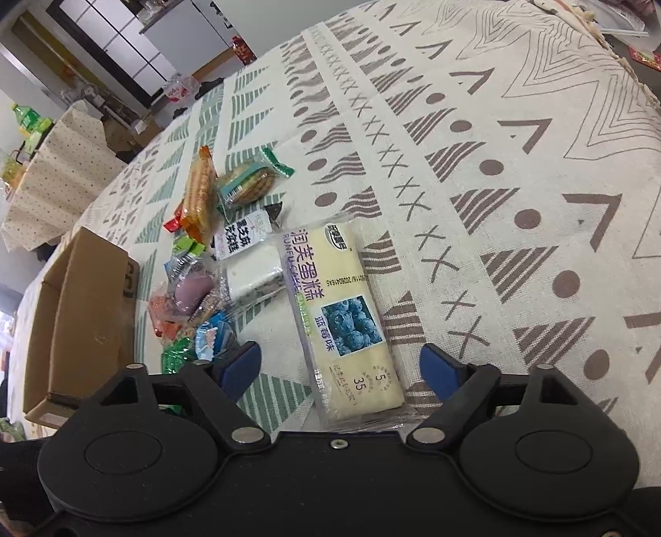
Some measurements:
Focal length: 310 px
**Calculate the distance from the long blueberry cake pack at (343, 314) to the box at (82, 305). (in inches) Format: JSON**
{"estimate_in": 9.8}

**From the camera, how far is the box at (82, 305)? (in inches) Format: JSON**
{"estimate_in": 8.4}

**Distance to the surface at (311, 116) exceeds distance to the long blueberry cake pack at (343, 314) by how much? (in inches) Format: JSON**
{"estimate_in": 5.2}

